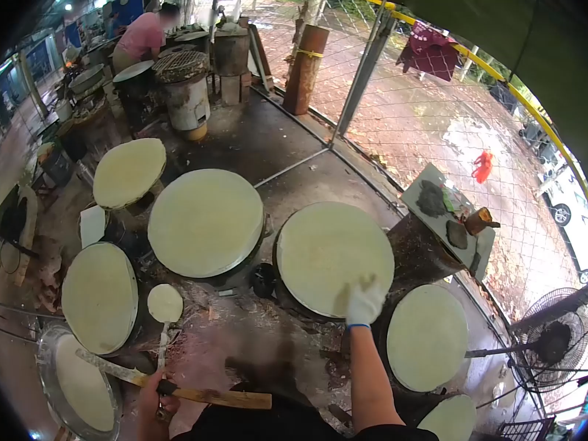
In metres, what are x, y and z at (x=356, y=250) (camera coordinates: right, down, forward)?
(0.204, 0.099, 0.714)

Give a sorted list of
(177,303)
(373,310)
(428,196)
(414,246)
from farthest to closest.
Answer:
(414,246), (428,196), (373,310), (177,303)

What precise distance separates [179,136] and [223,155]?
64.0cm

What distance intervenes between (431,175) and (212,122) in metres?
2.141

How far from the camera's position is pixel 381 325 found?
0.633 m

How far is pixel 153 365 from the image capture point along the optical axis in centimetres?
95.9

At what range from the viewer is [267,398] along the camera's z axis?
0.856ft

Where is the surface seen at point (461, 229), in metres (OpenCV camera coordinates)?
(0.661, 0.031, 0.716)

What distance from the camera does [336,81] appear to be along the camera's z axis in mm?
3272

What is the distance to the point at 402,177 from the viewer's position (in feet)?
7.129

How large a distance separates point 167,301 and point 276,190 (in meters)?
1.398

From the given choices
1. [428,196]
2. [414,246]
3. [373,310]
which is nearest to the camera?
[373,310]

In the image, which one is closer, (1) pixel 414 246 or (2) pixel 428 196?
(2) pixel 428 196

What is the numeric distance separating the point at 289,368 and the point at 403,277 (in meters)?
0.822

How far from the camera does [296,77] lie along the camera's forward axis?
2085mm

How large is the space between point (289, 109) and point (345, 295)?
220.3 cm

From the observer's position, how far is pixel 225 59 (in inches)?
70.42

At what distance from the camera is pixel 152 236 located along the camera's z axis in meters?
0.608

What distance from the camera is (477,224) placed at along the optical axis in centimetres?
67.1

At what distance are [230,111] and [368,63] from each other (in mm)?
1521

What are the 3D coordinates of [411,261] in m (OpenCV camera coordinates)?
(0.505, 0.177, 0.867)
